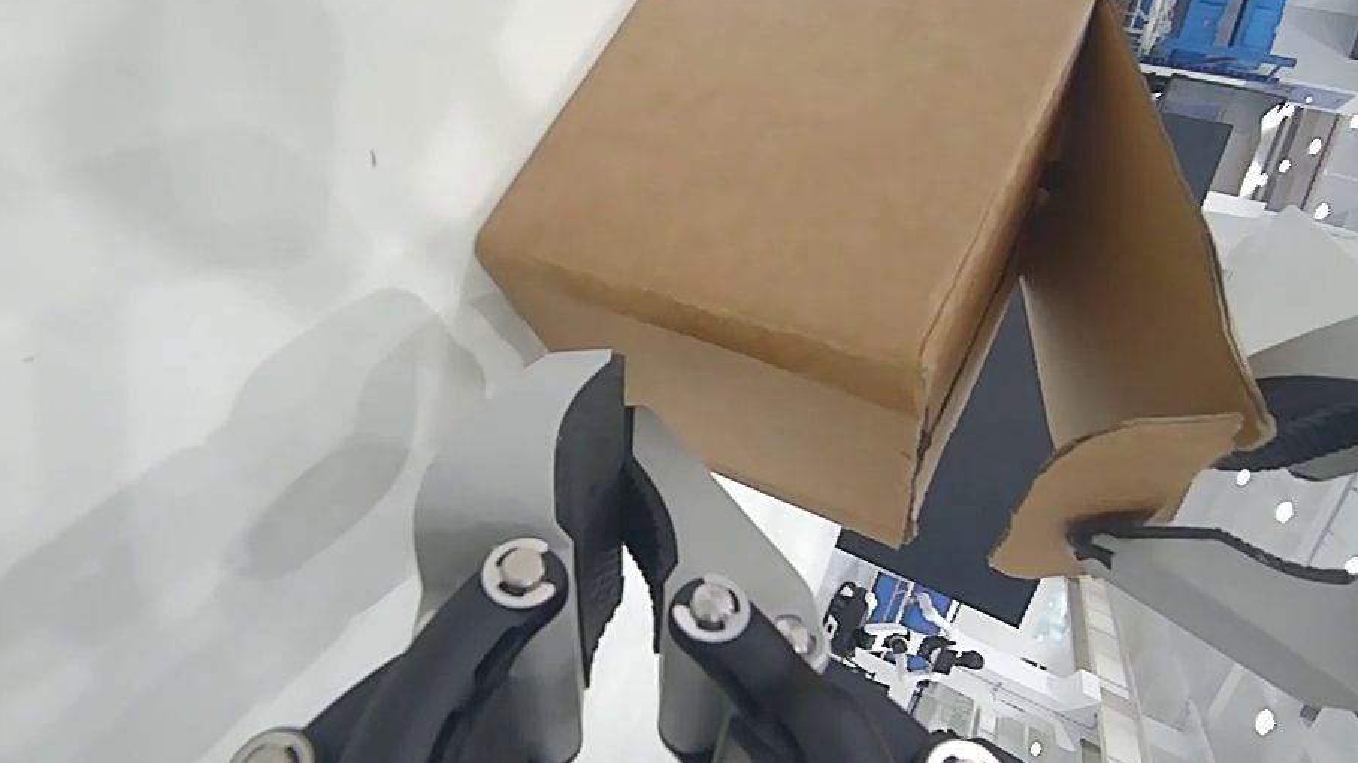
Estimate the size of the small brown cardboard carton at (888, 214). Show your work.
Real size ≈ 12.1 cm
Endpoints: (622, 27), (1227, 452)
Apparent size = √((1227 - 622)² + (452 - 27)²) = 739 px
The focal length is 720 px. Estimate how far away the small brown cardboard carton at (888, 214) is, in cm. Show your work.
Depth = focal length × real size / apparent size = 720 × 12.1 / 739 = 11.8 cm
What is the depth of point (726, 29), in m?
0.13
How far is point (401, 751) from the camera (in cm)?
6.4
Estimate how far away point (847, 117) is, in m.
0.11
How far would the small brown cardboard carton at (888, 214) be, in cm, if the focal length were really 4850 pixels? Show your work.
Depth = focal length × real size / apparent size = 4850 × 12.1 / 739 = 79.4 cm
